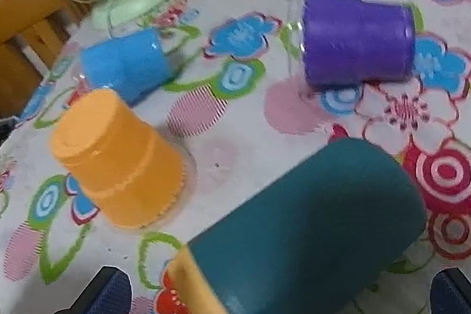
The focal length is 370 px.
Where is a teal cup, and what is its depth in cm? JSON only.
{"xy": [301, 248], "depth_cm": 14.0}
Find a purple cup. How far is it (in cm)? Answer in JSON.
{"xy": [358, 47], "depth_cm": 21.6}
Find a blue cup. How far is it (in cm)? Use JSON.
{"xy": [124, 65], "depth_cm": 28.5}
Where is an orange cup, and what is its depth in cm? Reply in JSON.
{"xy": [118, 158], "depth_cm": 19.4}
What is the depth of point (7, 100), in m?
0.791
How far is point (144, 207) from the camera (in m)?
0.219
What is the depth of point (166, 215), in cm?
23.9
